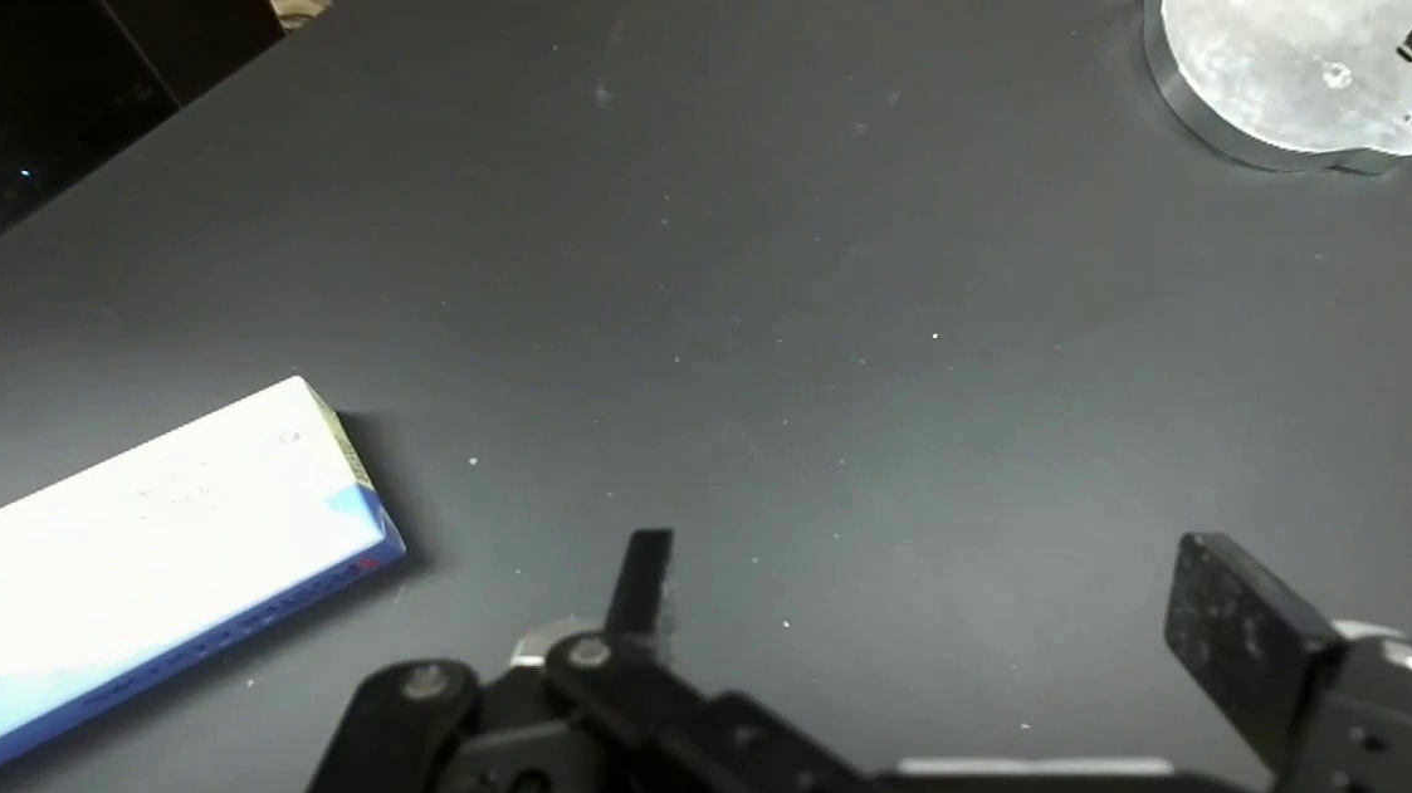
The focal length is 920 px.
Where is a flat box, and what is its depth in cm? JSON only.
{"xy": [161, 564], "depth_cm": 32.6}
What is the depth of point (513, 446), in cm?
40.1
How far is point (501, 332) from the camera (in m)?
0.413
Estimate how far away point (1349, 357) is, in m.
0.478
